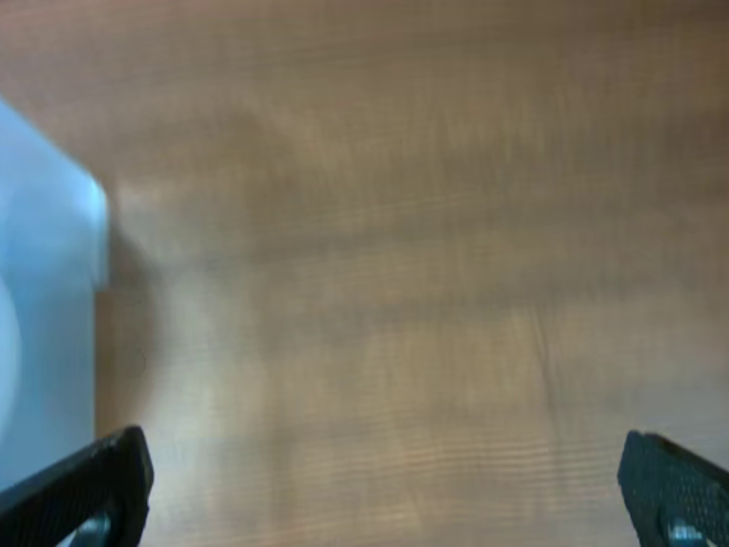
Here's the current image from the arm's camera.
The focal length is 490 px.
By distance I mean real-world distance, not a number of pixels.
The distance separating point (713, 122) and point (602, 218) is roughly 91 mm.
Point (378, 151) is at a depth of 298 mm.
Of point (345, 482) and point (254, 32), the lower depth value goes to point (345, 482).
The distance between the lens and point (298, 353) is 274 mm.
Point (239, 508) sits 258 mm from the camera.
